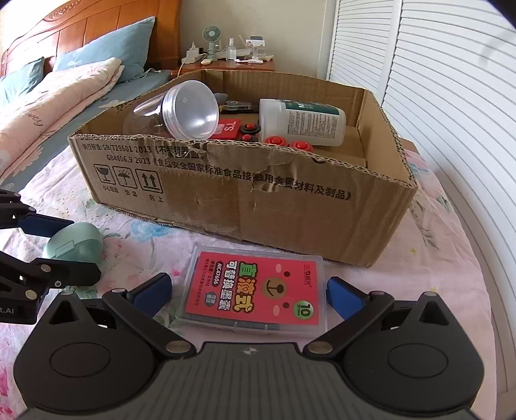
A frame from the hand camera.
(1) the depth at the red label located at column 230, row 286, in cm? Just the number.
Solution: 14.4
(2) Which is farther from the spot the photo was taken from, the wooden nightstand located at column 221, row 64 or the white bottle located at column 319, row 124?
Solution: wooden nightstand
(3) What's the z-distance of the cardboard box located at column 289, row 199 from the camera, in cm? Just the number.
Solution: 13.2
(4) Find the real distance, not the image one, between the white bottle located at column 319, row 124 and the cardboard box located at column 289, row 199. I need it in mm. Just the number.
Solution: 123
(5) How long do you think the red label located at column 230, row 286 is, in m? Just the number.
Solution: 0.080
